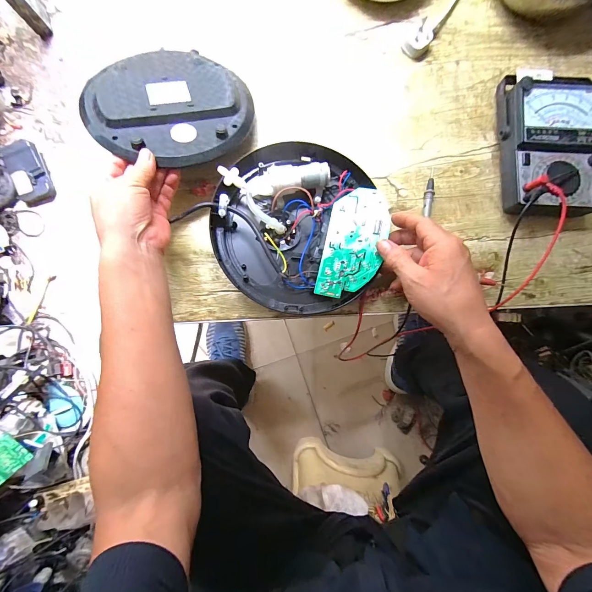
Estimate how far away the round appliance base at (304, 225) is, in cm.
37.7
